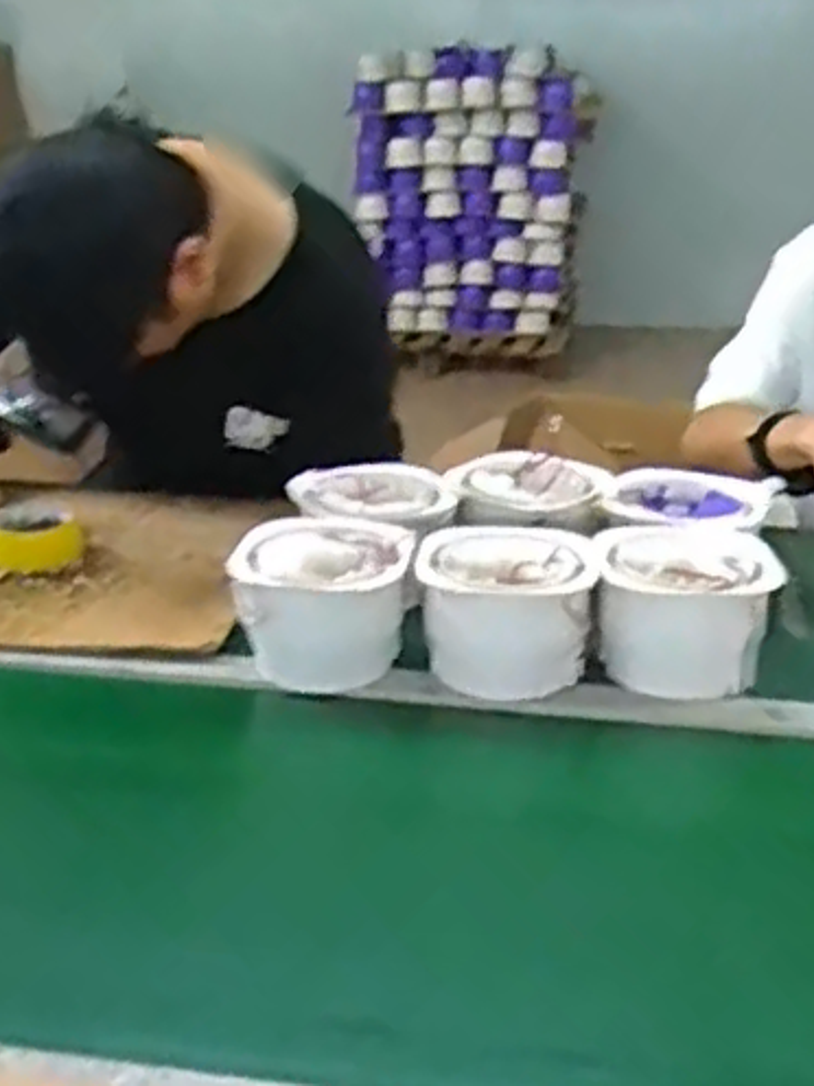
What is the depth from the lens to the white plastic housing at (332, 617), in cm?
102.2
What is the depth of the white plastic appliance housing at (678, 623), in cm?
101.5
